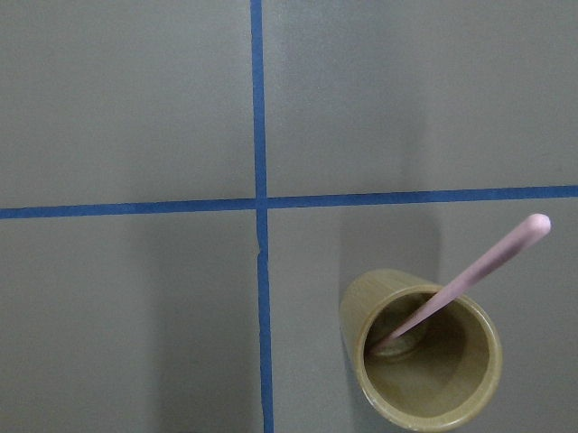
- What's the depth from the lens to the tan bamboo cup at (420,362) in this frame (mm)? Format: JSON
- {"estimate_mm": 323}
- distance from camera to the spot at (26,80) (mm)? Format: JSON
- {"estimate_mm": 383}
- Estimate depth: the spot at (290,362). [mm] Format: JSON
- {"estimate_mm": 368}
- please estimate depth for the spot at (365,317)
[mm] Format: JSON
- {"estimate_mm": 240}
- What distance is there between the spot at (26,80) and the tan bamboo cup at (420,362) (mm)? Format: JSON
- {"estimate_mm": 422}
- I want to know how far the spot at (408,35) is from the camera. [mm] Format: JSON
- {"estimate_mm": 369}
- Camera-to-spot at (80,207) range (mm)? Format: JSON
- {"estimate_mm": 379}
